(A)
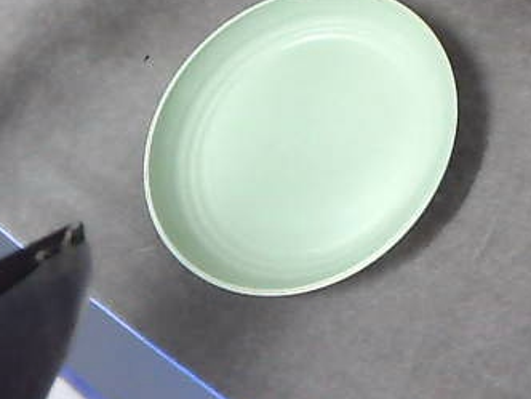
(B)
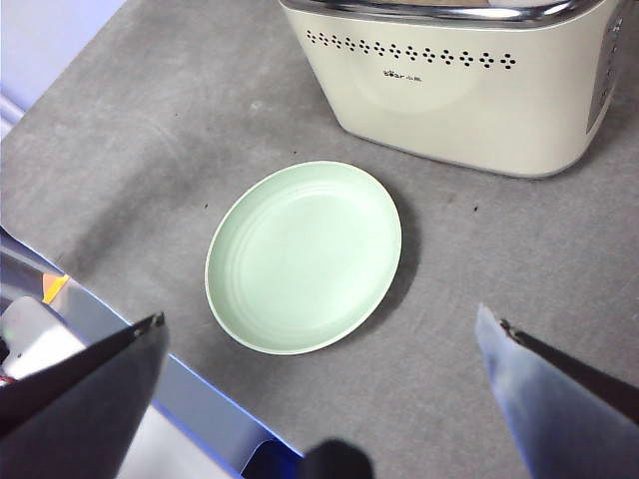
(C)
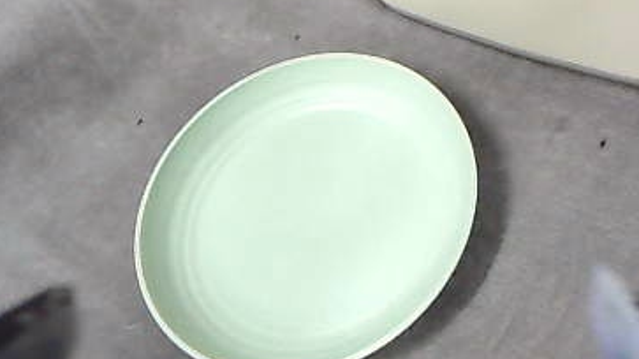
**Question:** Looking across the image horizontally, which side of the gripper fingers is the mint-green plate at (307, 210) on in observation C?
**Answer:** left

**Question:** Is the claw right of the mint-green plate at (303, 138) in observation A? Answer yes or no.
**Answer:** Yes.

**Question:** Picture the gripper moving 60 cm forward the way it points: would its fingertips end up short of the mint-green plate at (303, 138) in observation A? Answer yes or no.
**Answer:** No.

